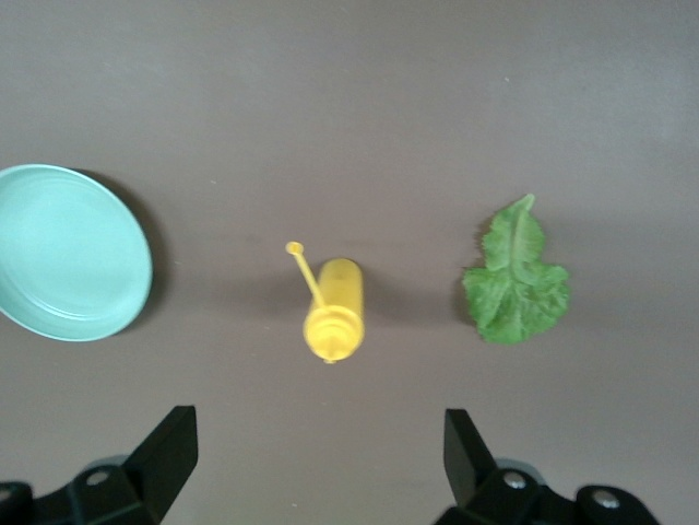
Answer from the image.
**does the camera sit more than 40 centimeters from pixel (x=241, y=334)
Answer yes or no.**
Yes.

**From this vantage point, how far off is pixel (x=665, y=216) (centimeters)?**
About 45.2 centimeters.

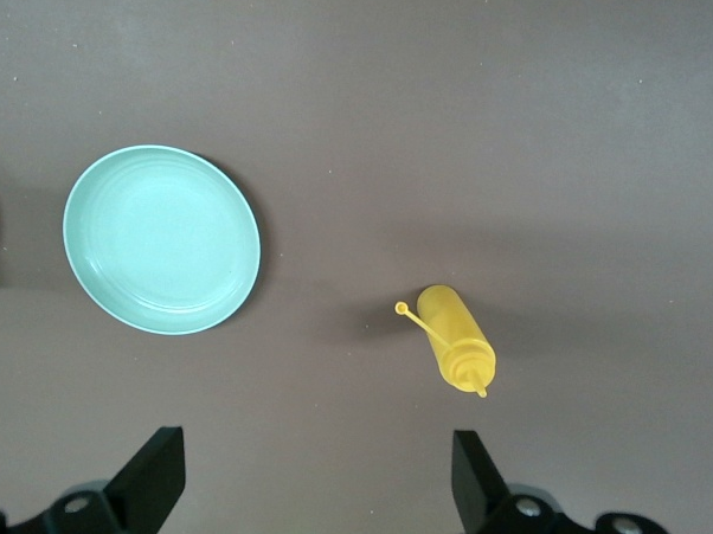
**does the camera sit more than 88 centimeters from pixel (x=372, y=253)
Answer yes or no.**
No.

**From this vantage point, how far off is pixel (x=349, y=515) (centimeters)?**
About 60.3 centimeters.

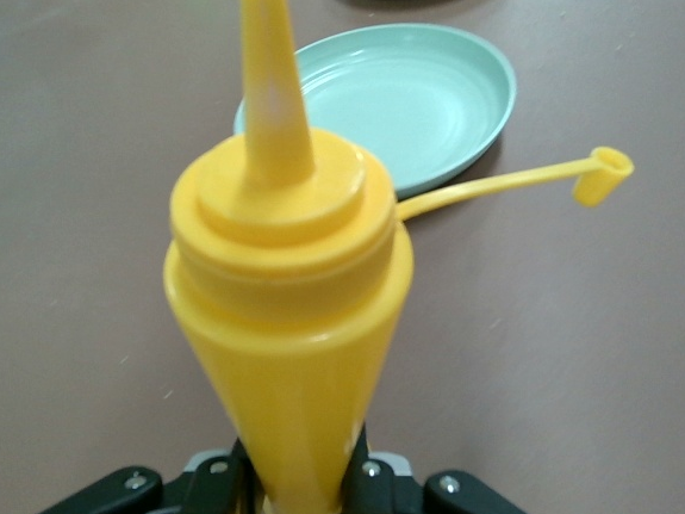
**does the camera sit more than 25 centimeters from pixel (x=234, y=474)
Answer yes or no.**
No.

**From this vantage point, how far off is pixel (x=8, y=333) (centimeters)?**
About 29.0 centimeters.

